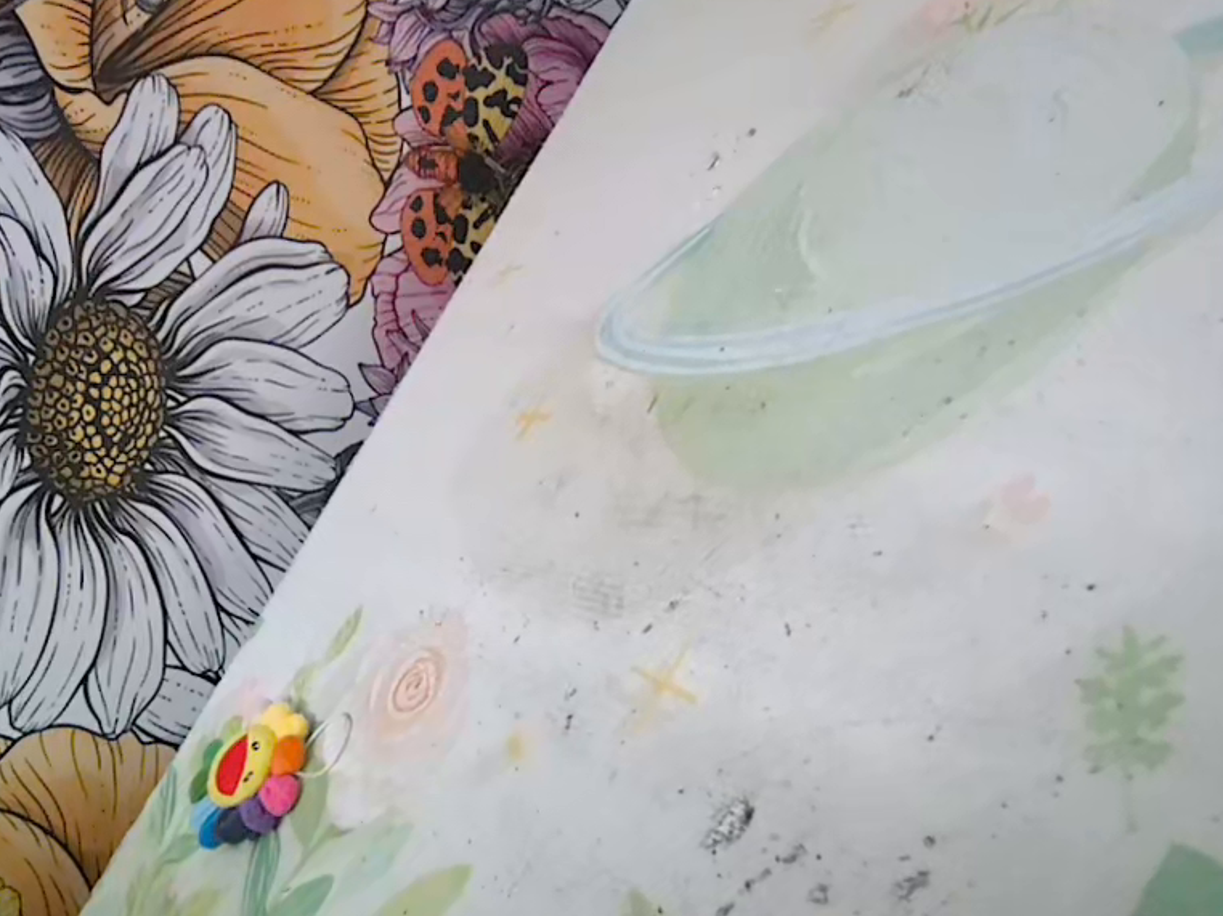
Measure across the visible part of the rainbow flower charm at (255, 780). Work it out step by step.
Physical size ≈ 5.6 cm
Edge pixels: (255, 717), (255, 838)
Apparent size = 838 − 717 = 121 px
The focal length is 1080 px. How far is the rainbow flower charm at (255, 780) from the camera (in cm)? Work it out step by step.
Distance = focal length × physical size / apparent size = 1080 × 5.6 / 121 = 50.0 cm
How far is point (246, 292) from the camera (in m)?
0.645
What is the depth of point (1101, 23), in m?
0.369
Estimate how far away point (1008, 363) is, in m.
0.325
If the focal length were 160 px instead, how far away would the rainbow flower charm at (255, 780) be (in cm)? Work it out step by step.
Distance = focal length × physical size / apparent size = 160 × 5.6 / 121 = 7.4 cm
